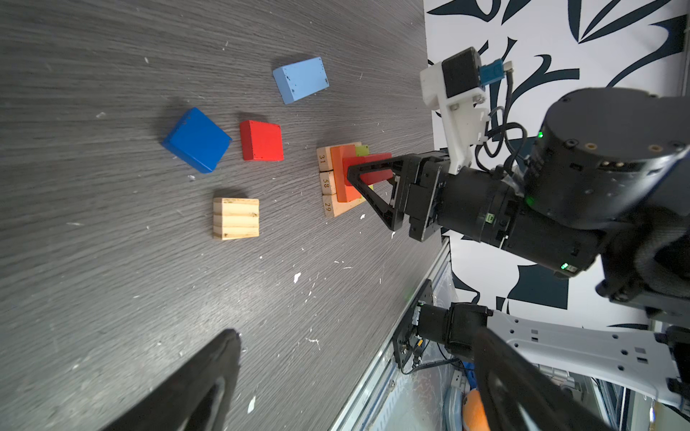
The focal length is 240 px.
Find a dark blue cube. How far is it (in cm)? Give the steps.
Pixel: (197, 141)
Endpoints: (184, 160), (213, 122)
Apparent size = √((213 - 184)² + (160 - 122)²) = 48 px
Actual size ≈ 3.1 cm
Depth = focal length × actual size / apparent size = 240 × 3.1 / 48 = 15.5 cm
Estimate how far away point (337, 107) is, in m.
0.30
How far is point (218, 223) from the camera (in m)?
0.18
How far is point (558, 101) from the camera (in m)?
0.14
